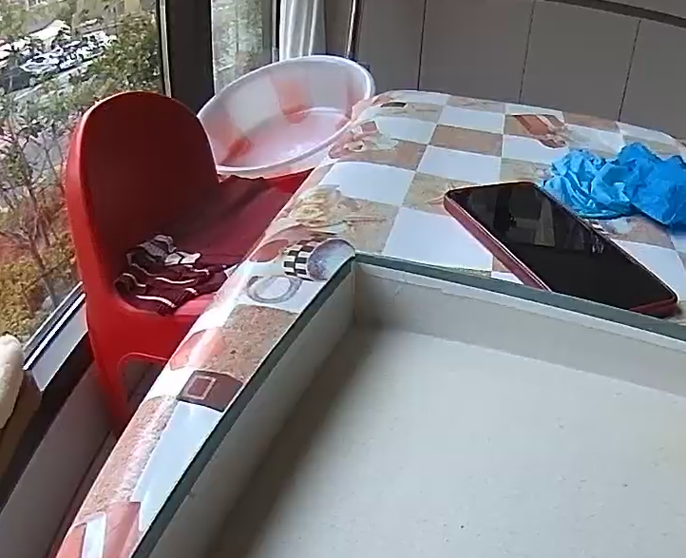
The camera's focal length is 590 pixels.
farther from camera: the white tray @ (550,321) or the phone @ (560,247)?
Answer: The phone lies farther out.
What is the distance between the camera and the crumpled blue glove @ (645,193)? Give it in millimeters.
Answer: Roughly 388mm from the viewpoint.
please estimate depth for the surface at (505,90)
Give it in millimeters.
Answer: Depth: 1585mm.
